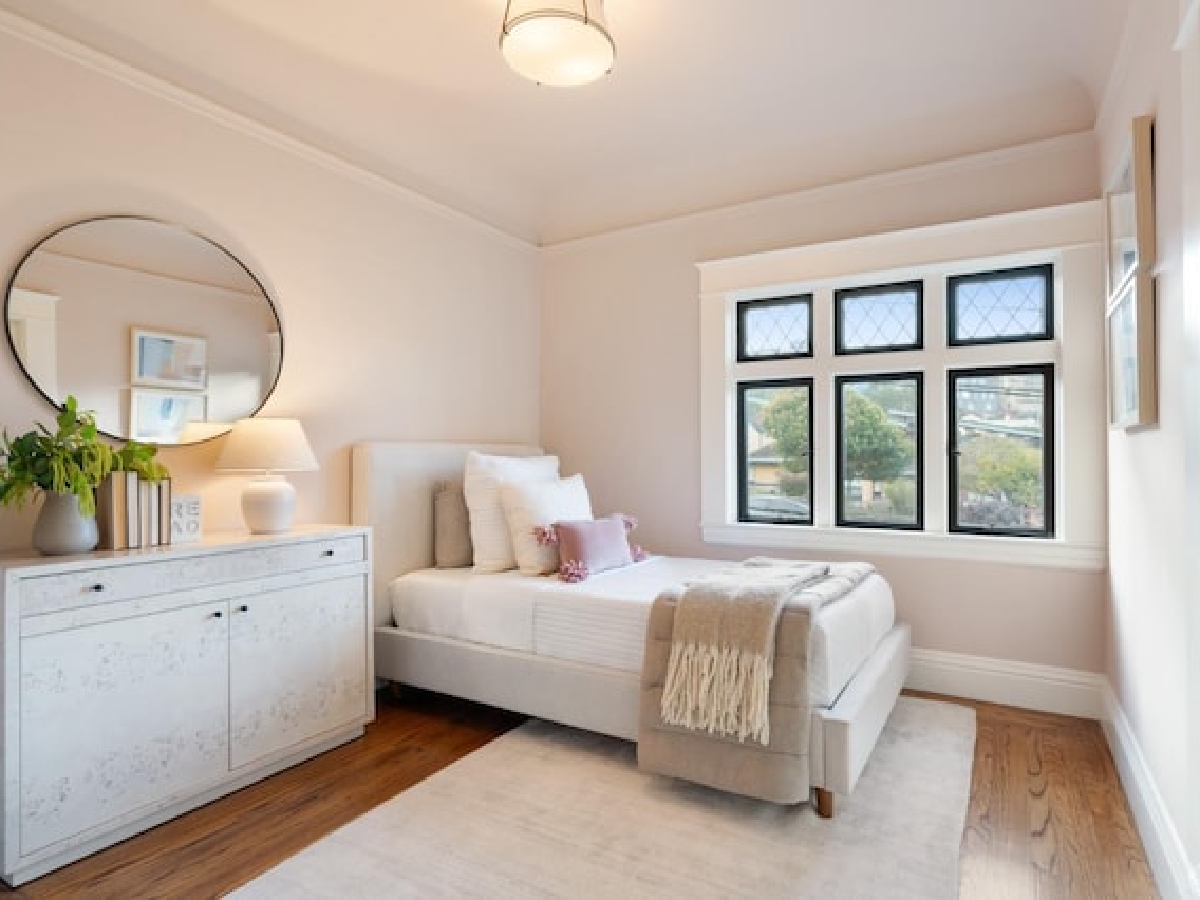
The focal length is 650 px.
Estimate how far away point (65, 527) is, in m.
2.021
